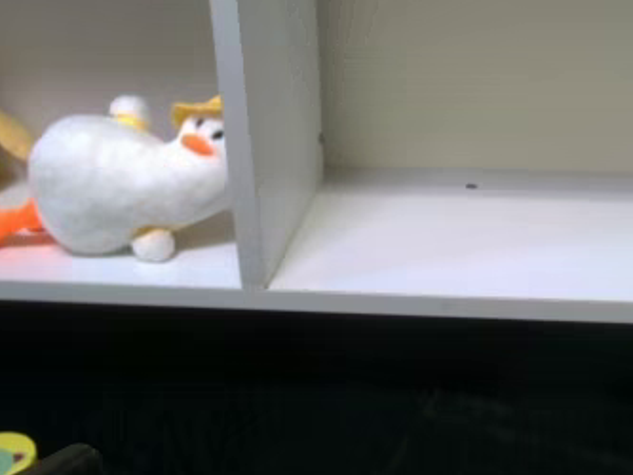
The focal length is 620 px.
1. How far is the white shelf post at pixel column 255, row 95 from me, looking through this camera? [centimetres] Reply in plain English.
The estimated depth of the white shelf post at pixel column 255, row 95 from the camera is 31.5cm.
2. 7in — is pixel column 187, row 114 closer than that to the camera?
no
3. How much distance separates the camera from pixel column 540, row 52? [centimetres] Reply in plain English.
Pixel column 540, row 52 sits 44.4cm from the camera.
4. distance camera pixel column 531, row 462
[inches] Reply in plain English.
From the lens, pixel column 531, row 462 is about 12.4in away.
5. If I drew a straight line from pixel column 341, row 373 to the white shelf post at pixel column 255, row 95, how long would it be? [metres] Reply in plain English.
Taking depth into account, pixel column 341, row 373 and the white shelf post at pixel column 255, row 95 are 0.184m apart.
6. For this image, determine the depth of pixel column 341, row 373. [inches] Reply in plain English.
From the viewpoint of this photo, pixel column 341, row 373 is 15.8in away.
